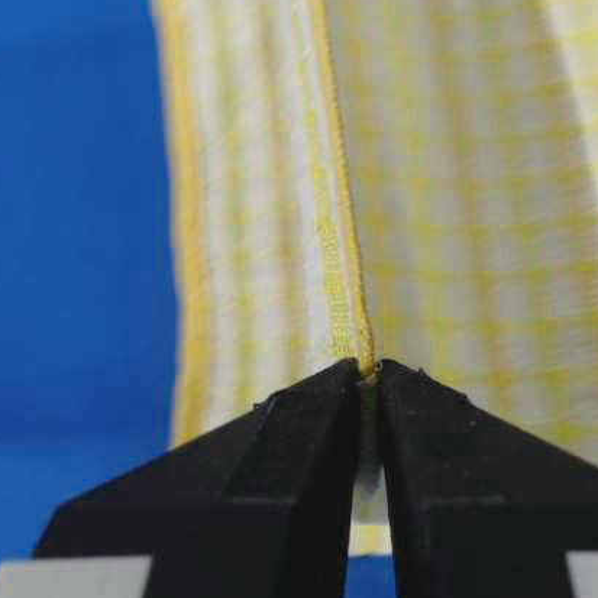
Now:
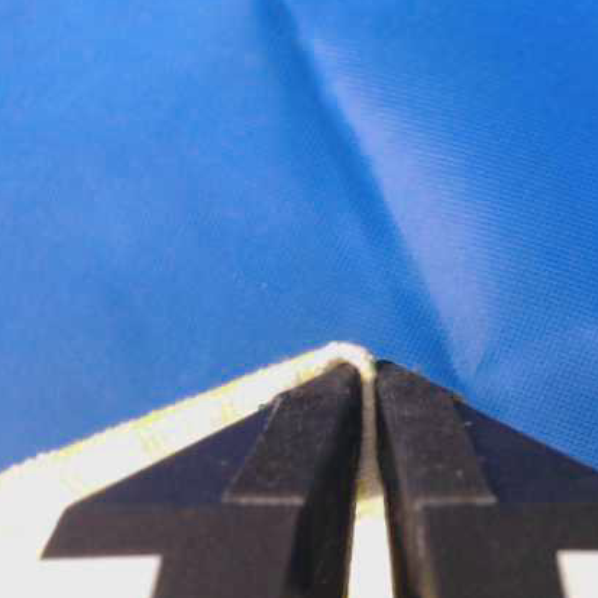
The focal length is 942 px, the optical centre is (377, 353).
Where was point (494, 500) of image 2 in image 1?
on the gripper
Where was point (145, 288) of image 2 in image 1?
out of view
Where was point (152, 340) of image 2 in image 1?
out of view
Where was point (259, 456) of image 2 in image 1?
on the gripper
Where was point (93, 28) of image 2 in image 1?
out of view
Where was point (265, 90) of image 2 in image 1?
out of view
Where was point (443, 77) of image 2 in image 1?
out of view
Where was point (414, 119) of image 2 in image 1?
out of view
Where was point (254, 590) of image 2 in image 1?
on the gripper
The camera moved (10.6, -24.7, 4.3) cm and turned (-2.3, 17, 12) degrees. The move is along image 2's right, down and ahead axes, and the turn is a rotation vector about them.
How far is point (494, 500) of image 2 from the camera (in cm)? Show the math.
Match in image 1: it moves with the camera, so can't triangulate
Depth ≈ 8.6 cm
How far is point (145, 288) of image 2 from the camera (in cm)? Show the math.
Match in image 1: out of view, so can't triangulate
Depth ≈ 24.5 cm
